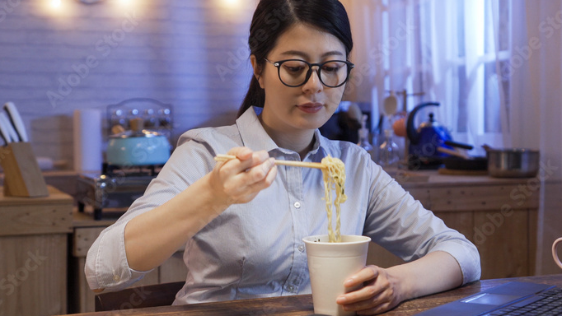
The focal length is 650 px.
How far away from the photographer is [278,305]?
1.13 metres

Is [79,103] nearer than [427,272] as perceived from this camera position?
No

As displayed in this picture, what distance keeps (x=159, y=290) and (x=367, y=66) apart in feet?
9.79

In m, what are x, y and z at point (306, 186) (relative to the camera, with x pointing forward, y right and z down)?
(1.44, 0.06, 0.06)

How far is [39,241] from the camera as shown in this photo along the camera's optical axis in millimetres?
2370

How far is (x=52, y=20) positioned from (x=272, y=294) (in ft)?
11.1

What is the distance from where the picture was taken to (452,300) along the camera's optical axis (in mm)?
1156

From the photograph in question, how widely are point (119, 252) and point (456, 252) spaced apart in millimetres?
650

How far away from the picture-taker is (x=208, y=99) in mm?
4534

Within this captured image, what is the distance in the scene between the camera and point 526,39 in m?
2.64

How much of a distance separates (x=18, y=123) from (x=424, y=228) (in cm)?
164

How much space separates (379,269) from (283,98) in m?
0.46

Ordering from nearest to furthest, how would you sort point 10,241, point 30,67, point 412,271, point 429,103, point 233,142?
point 412,271
point 233,142
point 10,241
point 429,103
point 30,67

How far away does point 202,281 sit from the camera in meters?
1.38

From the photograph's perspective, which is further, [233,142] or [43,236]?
[43,236]

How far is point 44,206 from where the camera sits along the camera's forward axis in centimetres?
236

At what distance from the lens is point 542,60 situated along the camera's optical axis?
252 centimetres

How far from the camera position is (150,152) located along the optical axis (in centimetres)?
271

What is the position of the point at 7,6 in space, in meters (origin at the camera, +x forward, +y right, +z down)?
(4.12, -1.69, -0.94)

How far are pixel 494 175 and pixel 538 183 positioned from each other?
0.18m

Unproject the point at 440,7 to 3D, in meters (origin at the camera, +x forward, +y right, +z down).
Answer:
(3.35, 0.83, -0.78)

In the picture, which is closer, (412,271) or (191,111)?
(412,271)

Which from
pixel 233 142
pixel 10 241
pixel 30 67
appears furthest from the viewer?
pixel 30 67
